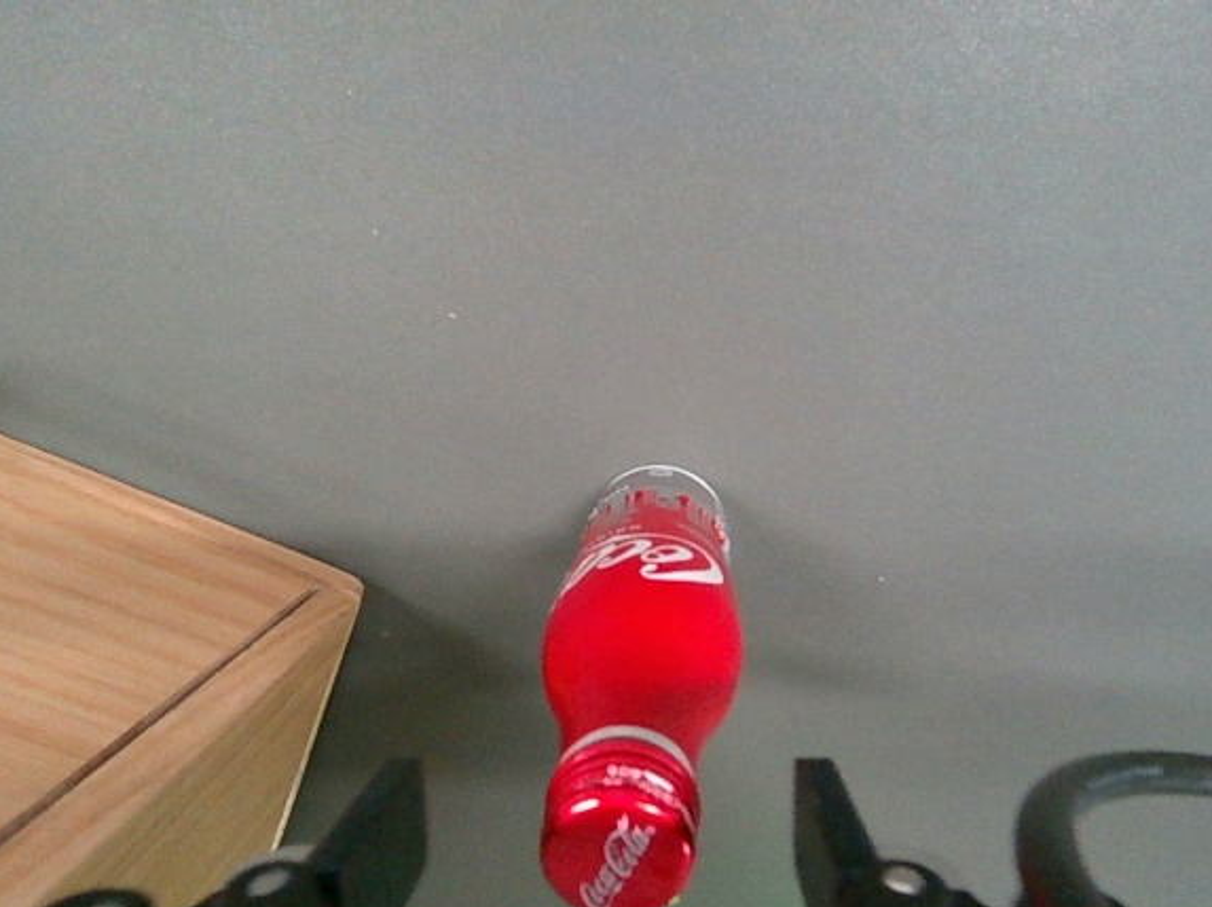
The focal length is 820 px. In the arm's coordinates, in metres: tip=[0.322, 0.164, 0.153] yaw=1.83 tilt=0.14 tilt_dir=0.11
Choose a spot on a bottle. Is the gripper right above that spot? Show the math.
Bottle: pixel (641, 660)
Spot straight below the gripper: (597, 788)
Offset right in the image ≈ 0.008 m
Offset up in the image ≈ 0.012 m
Image right, in the arm's axes = (cos(yaw), sin(yaw)) = (cos(1.83), sin(1.83)) = (-0.256, 0.967)
Image up, in the arm's axes = (-sin(yaw), cos(yaw)) = (-0.967, -0.256)
Move = offset right · image right + offset up · image up = 0.008 · (-0.256, 0.967) + 0.012 · (-0.967, -0.256) = (-0.014, 0.005) m
New position = tip + move = (0.322, 0.164) + (-0.014, 0.005) = (0.308, 0.169) m
Length of the move = √((-0.014)² + 0.005²) = 0.015 m
Lined up (within 0.02 m)? 0.015 < 0.02, so yes
